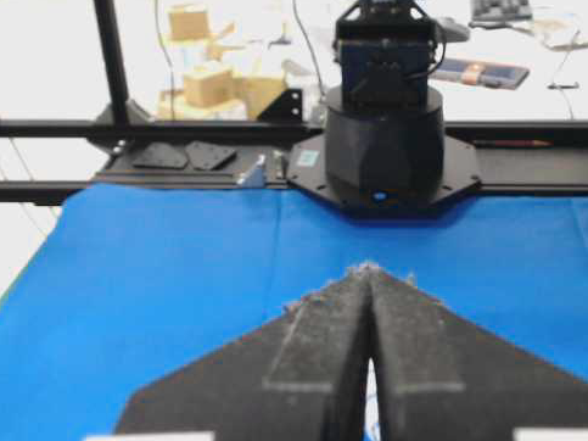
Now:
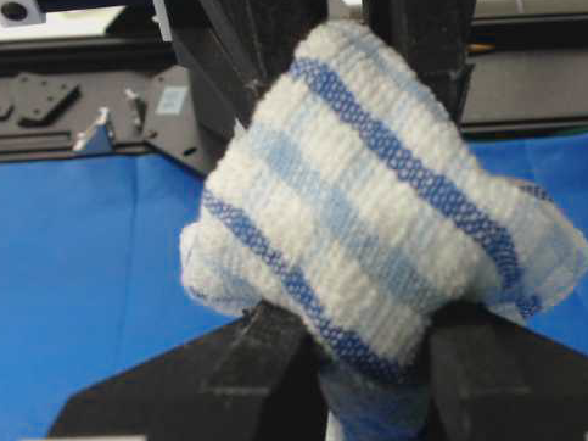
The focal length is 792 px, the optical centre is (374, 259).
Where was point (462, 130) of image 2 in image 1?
[524, 188]
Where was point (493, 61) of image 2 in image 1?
[551, 152]
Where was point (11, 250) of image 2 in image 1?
[190, 240]
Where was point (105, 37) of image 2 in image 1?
[256, 122]
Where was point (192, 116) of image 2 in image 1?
[323, 167]
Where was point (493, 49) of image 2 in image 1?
[551, 145]
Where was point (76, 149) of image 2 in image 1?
[238, 183]
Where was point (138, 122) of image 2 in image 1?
[280, 174]
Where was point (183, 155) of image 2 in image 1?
[316, 189]
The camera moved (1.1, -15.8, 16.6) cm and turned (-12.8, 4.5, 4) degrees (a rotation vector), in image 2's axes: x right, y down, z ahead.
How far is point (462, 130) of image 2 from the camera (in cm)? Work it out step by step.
Match in image 1: (524, 188)
Lens distortion: small
With the camera's turn undone = (524, 188) rotated by (12.8, -4.5, -4) degrees = (454, -4)
Shift in y = -4 - 130 = -134 px
Pixels from centre = -4 - 259 = -263 px
Depth = (focal length × move down - pixels from centre × move ahead) / shift = (792 × (-15.8) - (-263) × 16.6) / (-134) = (-12513.6 - (-4365.8)) / (-134) = -8147.8 / (-134) = 60.8 cm
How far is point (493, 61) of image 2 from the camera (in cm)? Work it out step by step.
Match in image 1: (551, 152)
Lens distortion: small
With the camera's turn undone = (551, 152) rotated by (12.8, -4.5, -4) degrees = (480, -45)
Shift in y = -45 - 61 = -106 px
Pixels from centre = -45 - 259 = -304 px
Depth = (focal length × move down - pixels from centre × move ahead) / shift = (792 × (-15.8) - (-304) × 16.6) / (-106) = (-12513.6 - (-5046.4)) / (-106) = -7467.2 / (-106) = 70.4 cm
